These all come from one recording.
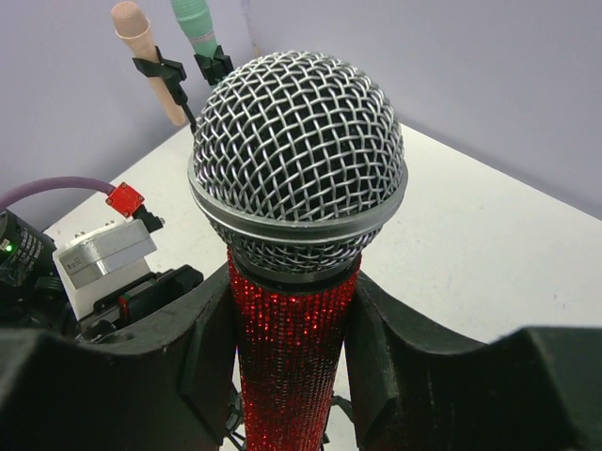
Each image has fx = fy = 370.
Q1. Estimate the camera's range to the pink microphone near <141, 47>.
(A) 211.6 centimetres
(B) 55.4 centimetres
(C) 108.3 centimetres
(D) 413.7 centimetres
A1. B

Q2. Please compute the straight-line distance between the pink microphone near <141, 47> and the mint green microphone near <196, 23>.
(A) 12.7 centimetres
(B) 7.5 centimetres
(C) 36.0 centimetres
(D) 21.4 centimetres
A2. A

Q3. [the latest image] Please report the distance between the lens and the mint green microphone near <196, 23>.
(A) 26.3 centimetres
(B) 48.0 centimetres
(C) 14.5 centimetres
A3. B

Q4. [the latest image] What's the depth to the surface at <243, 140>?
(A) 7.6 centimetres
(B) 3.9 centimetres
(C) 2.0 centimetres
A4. A

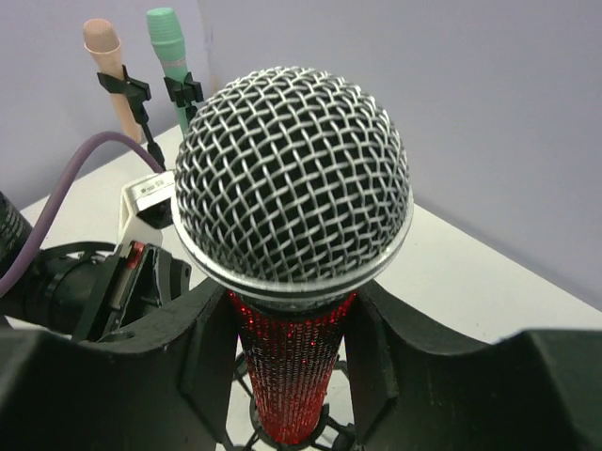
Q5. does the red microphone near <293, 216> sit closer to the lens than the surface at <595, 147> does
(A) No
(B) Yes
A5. B

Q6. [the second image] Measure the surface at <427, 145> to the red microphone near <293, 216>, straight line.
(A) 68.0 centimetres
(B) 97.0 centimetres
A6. A

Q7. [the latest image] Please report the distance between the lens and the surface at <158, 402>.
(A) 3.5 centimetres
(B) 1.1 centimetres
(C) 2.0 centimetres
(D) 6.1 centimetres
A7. D

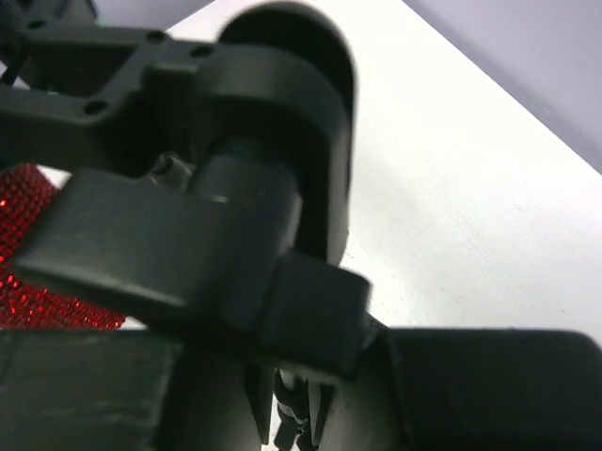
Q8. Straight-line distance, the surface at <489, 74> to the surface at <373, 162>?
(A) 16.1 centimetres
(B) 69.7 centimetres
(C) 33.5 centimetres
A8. A

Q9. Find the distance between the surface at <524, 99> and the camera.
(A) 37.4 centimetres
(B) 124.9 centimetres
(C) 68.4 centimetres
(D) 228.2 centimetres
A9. A

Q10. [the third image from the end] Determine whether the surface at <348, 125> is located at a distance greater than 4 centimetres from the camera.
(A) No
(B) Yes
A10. B

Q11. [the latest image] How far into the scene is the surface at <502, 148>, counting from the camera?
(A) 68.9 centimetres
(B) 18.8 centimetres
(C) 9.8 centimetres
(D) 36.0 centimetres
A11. D

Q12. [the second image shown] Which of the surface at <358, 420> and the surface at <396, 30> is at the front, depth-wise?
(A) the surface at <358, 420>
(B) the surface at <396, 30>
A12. A

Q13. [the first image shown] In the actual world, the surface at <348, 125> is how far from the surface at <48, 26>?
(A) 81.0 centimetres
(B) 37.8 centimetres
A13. A

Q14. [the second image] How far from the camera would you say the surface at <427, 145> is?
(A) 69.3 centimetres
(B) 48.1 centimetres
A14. A

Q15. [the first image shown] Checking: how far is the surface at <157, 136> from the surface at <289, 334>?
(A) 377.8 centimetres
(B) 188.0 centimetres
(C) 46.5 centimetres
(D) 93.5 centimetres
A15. D

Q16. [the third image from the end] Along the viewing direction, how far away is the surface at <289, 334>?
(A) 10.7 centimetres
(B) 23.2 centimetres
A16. A

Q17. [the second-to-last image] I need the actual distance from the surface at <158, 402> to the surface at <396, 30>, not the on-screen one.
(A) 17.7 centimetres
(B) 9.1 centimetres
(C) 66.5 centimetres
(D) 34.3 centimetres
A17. C

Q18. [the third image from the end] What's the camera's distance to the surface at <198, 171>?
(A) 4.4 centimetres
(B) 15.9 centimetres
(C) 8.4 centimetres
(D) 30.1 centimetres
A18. C

